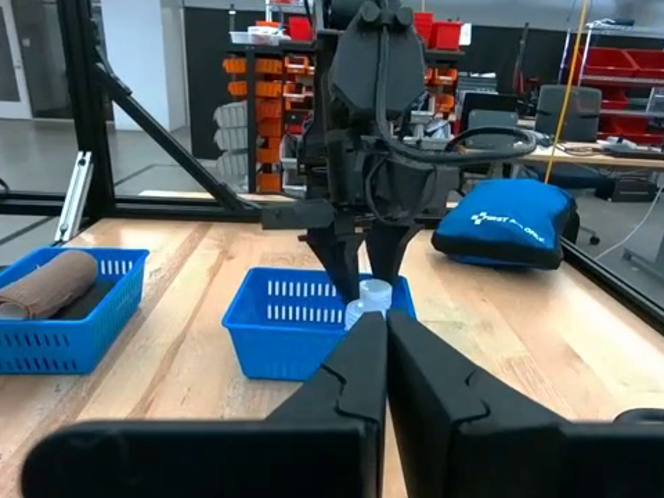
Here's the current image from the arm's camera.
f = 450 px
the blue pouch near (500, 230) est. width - 164mm.
